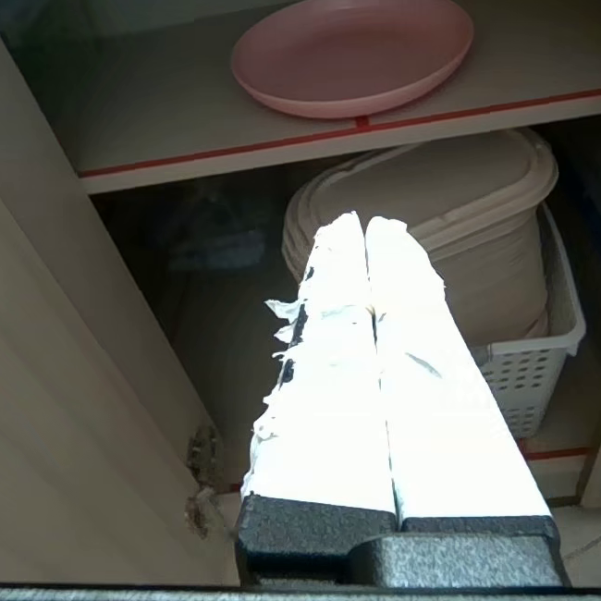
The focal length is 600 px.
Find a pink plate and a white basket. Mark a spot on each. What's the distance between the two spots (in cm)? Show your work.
Pink plate: pixel (355, 49), depth ≈ 52.5 cm
White basket: pixel (520, 363), depth ≈ 58.2 cm
Offset in the image plane ≈ 32.8 cm
Depth offset = 58.2 - 52.5 = 5.7 cm
Straight-line distance = sqrt(offset in the image plane^2 + depth offset^2) = sqrt(32.8^2 + 5.7^2) = 33.3 cm
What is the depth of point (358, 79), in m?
0.487
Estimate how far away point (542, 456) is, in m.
0.644
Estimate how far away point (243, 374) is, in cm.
81.3
